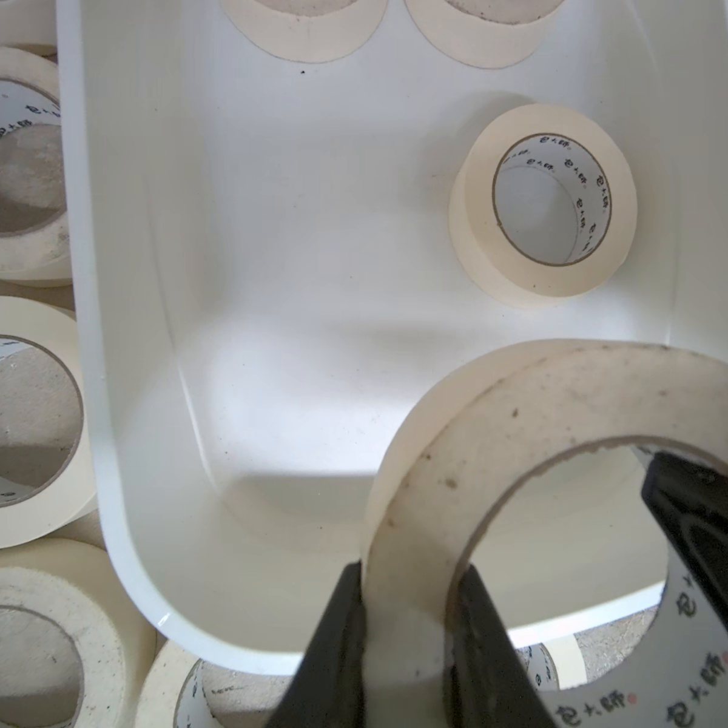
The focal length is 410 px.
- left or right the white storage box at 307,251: left
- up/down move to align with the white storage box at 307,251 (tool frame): 2.6 centimetres up
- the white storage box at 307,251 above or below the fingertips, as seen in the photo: above
